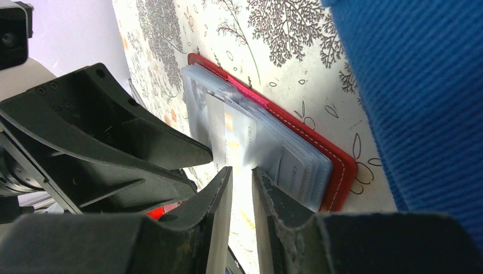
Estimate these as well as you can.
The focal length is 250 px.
Which of these is nearer to the robot's fingertips: the small red folding card holder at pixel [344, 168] or the blue cloth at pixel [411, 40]? -> the small red folding card holder
